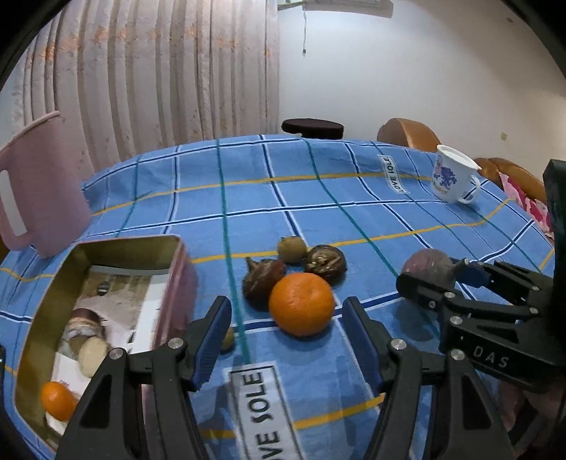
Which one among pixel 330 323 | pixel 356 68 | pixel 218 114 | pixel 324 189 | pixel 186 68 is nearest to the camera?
pixel 330 323

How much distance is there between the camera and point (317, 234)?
0.804 ft

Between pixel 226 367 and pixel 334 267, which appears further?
pixel 334 267

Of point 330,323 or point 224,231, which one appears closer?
point 330,323

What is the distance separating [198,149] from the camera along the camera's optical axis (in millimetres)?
331

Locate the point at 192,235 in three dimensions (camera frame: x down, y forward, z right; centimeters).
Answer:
(-1.0, 23.8, -10.8)

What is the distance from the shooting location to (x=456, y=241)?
0.783 feet

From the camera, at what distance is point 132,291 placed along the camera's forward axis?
0.17 metres

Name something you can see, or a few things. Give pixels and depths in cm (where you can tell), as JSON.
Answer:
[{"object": "small greenish-brown fruit", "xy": [291, 248], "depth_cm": 20.2}, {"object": "orange", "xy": [301, 303], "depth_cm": 13.9}, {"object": "small round fruit", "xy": [227, 339]}, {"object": "dark brown fruit", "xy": [263, 280], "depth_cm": 15.8}, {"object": "white mug", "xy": [451, 175], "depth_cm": 30.8}, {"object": "pink pitcher", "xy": [42, 184]}]

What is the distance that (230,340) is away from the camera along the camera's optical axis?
0.454 feet

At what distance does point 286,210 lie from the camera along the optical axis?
28.1 centimetres

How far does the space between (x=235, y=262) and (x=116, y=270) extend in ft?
0.45

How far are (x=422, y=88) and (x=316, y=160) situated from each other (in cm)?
245.9

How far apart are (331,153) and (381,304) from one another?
0.28 meters

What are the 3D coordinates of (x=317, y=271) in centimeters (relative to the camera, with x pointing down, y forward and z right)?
(2.4, 18.3, 2.8)

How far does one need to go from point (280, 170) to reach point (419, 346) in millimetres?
311

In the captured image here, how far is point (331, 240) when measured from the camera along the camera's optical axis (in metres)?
0.24

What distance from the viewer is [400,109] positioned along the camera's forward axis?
1.83m
